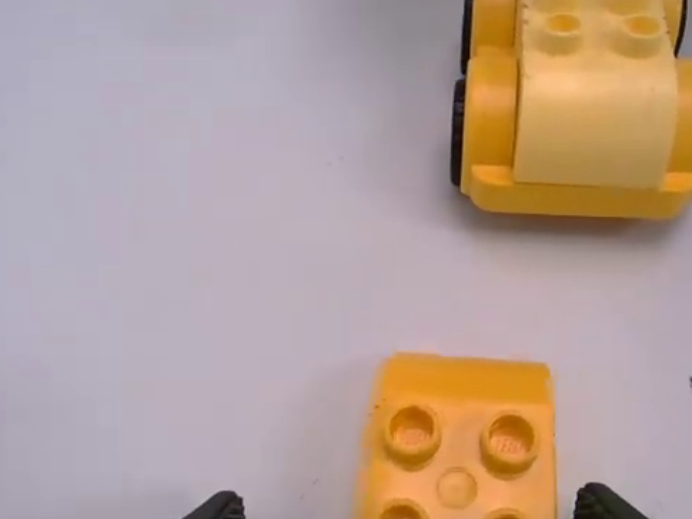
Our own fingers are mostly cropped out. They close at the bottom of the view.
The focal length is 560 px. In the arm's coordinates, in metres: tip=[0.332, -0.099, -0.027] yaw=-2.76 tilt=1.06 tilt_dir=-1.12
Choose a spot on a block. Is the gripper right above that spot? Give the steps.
Block: pixel (457, 502)
Where the gripper would land: (410, 518)
Gap right in the image ~ 0.009 m
Gap up in the image ~ 0.000 m
Image right, in the arm's axes = (cos(yaw), sin(yaw)) = (cos(-2.76), sin(-2.76)) = (-0.928, -0.372)
Image up, in the arm's axes = (-sin(yaw), cos(yaw)) = (0.372, -0.928)
Move = gap right * image right + gap up * image up = 0.009 * (-0.928, -0.372) + 0.000 * (0.372, -0.928) = (-0.008, -0.003) m
Target = tip + move = (0.332, -0.099) + (-0.008, -0.003) = (0.324, -0.102) m
Length of the move = sqrt((-0.008)**2 + (-0.003)**2) = 0.009 m
Lined up (within 0.02 m)? 0.009 < 0.02, so yes
